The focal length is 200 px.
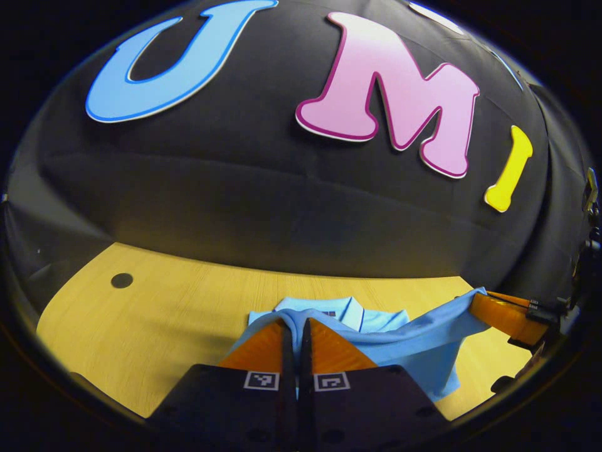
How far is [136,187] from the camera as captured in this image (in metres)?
0.26

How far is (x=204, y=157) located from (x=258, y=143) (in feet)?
0.26

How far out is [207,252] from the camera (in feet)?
1.24

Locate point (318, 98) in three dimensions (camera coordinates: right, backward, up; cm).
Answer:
(2.1, -20.9, 18.3)

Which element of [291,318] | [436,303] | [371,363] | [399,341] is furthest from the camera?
[436,303]

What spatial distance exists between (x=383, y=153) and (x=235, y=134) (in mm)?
209

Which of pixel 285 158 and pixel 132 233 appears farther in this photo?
pixel 132 233

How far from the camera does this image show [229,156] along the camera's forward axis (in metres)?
0.25

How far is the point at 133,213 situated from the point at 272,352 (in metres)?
0.39

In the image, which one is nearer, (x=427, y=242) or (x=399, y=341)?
(x=399, y=341)

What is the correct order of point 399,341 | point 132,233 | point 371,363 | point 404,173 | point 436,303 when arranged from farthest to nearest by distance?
point 436,303
point 132,233
point 404,173
point 399,341
point 371,363

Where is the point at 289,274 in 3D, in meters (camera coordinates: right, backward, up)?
(-0.026, -0.434, -0.119)

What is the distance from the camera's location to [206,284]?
345 mm

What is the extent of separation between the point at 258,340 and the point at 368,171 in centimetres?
27.7

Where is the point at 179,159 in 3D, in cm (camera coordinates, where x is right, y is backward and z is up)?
(-17.6, -24.0, 10.9)

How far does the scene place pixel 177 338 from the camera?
0.21 meters

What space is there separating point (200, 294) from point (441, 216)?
0.50 m

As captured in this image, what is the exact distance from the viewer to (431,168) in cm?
28.4

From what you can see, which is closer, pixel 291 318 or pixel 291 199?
pixel 291 318

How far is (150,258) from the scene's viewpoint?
362 mm

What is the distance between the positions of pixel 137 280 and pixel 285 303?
301 mm

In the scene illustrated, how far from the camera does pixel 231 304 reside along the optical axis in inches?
12.35

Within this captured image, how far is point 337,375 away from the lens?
0.195ft
